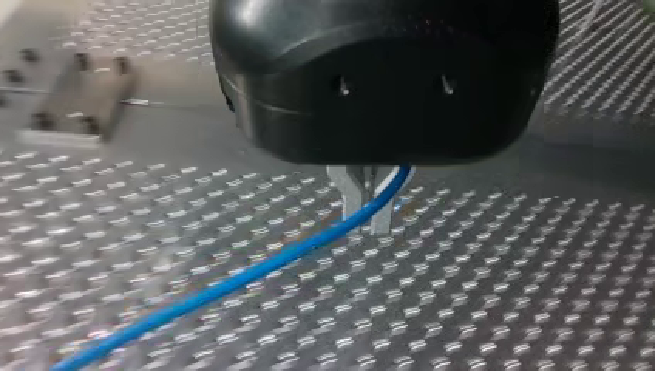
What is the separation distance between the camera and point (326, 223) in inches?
11.74

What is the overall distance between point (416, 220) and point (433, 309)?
6.8 centimetres

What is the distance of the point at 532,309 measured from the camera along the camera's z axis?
0.912ft

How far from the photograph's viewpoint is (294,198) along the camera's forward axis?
310 millimetres

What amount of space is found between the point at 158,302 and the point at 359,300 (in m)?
0.107

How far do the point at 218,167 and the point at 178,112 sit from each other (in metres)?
0.069

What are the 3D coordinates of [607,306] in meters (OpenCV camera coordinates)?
(0.169, 0.066, 0.290)

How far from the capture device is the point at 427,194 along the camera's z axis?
335 millimetres

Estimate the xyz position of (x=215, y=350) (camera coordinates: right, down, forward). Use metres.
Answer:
(-0.057, 0.073, 0.229)

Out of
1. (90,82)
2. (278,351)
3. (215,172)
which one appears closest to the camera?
(278,351)

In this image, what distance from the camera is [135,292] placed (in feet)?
0.799

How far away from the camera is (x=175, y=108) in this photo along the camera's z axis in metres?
0.355

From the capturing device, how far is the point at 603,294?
0.970 feet

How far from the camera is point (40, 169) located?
292mm

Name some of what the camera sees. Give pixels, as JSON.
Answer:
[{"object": "blue cable", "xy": [232, 282]}]

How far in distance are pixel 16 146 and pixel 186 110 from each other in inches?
4.41

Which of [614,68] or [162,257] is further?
[614,68]
